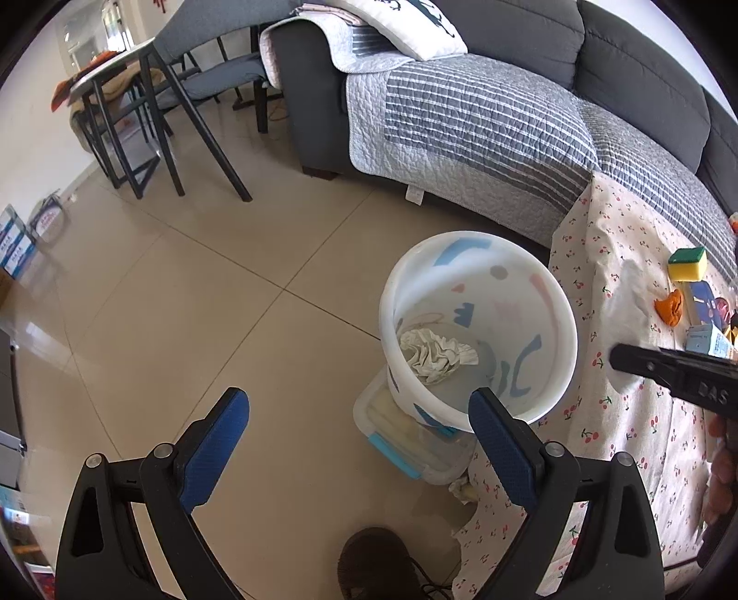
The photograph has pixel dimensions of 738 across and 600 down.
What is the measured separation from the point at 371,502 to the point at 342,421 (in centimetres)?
16.0

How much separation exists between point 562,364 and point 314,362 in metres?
0.43

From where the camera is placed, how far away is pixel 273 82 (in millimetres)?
572

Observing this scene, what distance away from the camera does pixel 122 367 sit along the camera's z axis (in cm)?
53.8

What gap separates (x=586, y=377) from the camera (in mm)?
196

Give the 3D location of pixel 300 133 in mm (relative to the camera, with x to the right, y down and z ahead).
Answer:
(-177, -515, 689)

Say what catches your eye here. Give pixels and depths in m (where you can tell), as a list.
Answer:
- blue latch [394, 456]: 0.332 m
- striped quilt [461, 115]: 0.428 m
- yellow-green sponge [687, 263]
- crumpled cream paper wad [433, 353]: 0.350 m
- cherry-print table [613, 258]
- white trash bin [548, 295]: 0.240 m

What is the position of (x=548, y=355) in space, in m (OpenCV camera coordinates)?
(0.188, 0.044, 0.238)

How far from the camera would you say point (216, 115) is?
135.7 centimetres

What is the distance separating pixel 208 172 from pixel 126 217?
0.43 meters

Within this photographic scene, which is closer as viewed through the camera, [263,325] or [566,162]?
[566,162]

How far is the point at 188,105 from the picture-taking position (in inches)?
19.55

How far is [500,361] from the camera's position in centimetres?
34.5

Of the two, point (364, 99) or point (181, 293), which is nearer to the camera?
point (364, 99)

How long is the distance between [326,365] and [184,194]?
2.960 ft

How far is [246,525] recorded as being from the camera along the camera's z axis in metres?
0.39

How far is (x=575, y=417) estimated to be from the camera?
18.6 centimetres
